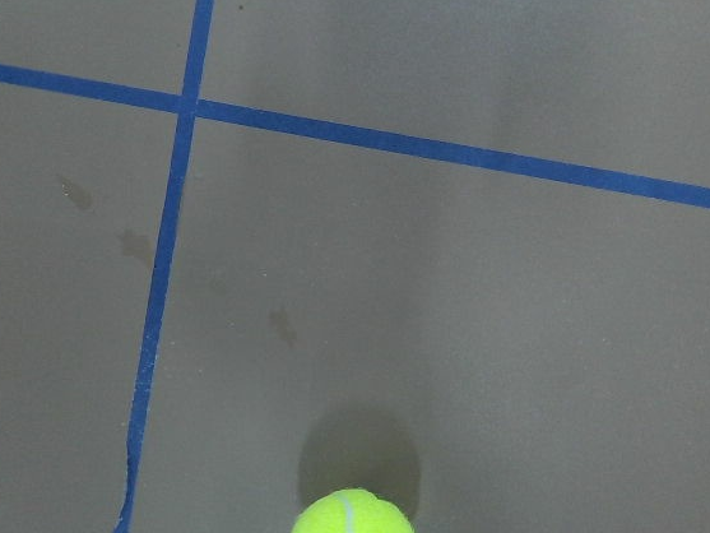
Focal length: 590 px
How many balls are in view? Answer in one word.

One

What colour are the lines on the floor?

Blue

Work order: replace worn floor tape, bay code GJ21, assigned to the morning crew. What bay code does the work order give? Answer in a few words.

GJ21

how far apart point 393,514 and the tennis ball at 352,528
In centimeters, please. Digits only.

2.7

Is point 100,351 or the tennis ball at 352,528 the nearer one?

tennis ball at 352,528

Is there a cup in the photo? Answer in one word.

No

